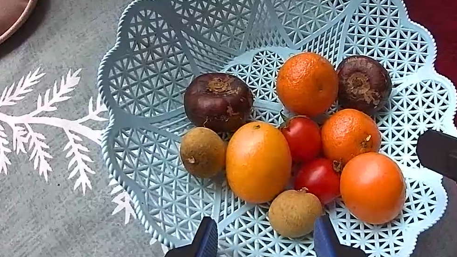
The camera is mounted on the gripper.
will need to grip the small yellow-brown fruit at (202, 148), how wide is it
0.024 metres
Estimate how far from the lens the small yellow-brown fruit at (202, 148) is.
0.144 metres
